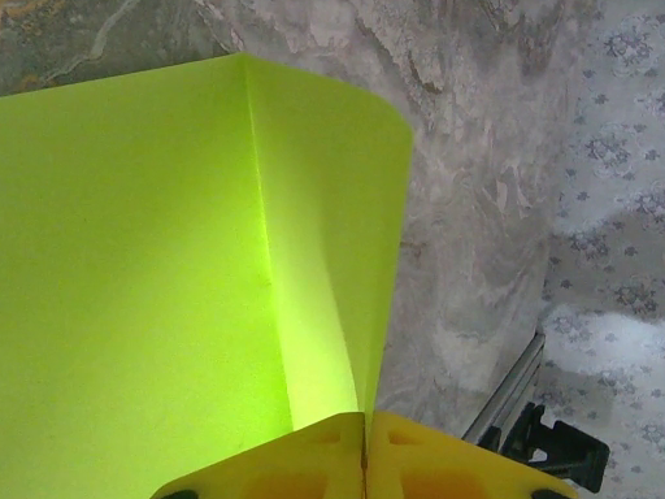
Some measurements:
If I drew a straight line from the paper at (x=129, y=261) to pixel (x=53, y=222), how long would it be? -> 0.8 inches
Next, the distance between pixel (x=79, y=450) and pixel (x=222, y=361). -> 1.7 inches
i need the depth for the paper at (x=129, y=261) -> 4.6 inches
Let me know the depth of pixel (x=617, y=199). -> 23.2 inches
Could you estimate how much farther pixel (x=663, y=146) is from the camera than pixel (x=222, y=361)? -> 15.7 inches
For this image, determine the depth of pixel (x=53, y=222). -> 4.0 inches
Give me the direct distance from pixel (x=234, y=81) to pixel (x=663, y=146). -> 22.9 inches
